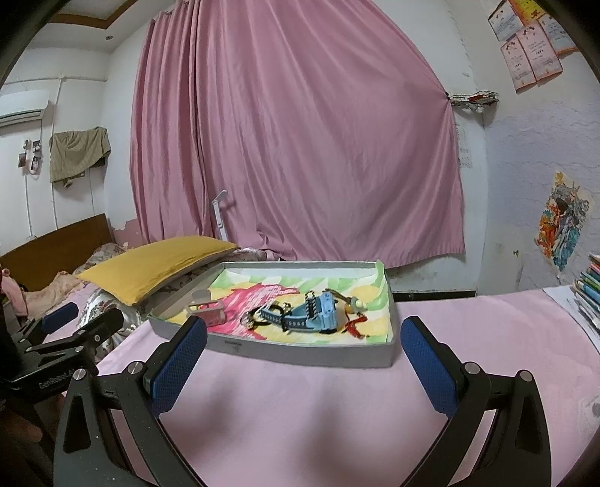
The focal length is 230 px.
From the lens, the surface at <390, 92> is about 984 millimeters away.
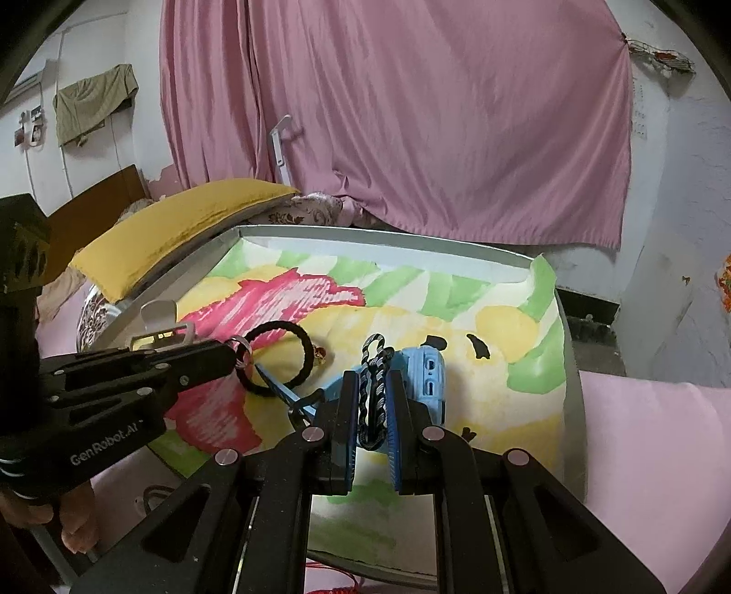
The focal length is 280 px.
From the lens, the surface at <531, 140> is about 768 millimeters away.
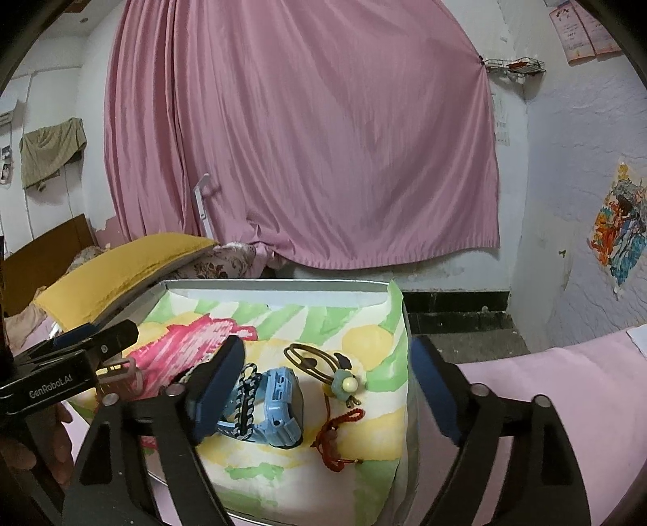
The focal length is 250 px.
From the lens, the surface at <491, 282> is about 1201 millimeters away.
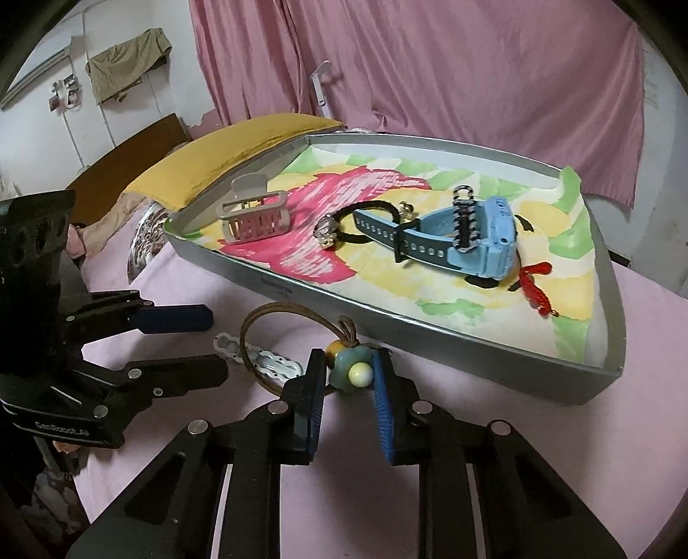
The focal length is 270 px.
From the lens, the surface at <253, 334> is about 154 millimeters away.
